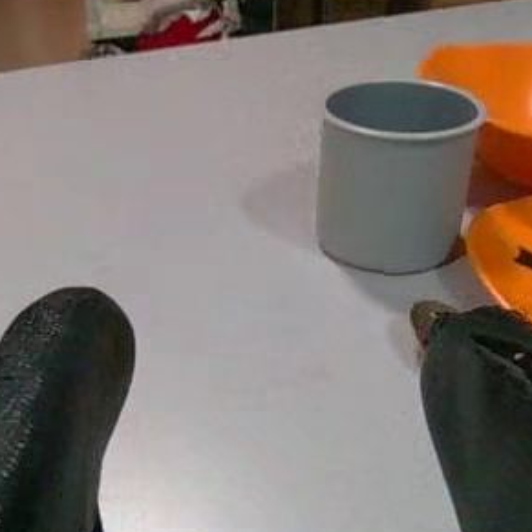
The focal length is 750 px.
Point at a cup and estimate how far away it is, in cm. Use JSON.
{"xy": [397, 138], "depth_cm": 34.7}
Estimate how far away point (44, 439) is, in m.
0.066
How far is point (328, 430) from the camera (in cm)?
30.0
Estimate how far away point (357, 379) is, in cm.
32.4
